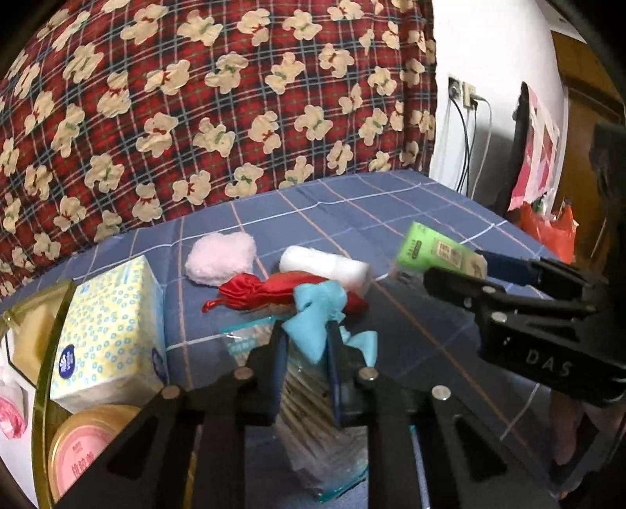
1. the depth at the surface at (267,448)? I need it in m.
0.111 m
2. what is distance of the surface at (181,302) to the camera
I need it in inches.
8.3 in
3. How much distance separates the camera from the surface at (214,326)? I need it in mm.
189 mm
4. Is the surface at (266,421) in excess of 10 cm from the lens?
no
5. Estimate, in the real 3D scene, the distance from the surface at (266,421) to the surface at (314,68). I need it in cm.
49.0 cm
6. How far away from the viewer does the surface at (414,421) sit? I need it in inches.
2.5 in
